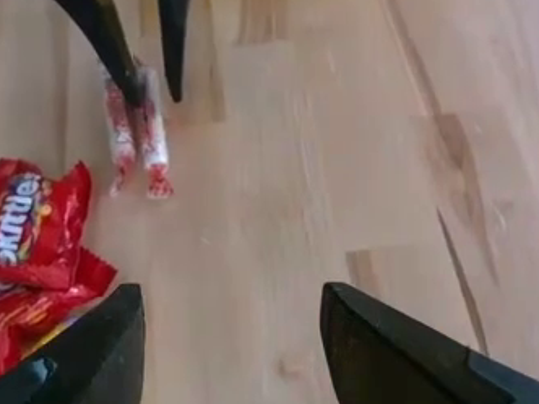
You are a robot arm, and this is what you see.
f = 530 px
- Follow the gripper's pointing line: does it get within 4cm of the red packet at (17, 242)?
- no
- How much more must the gripper move forward for its fingers to be level with the red packet at (17, 242) (cm)? Tell me briefly.
- The red packet at (17, 242): 12.5cm.
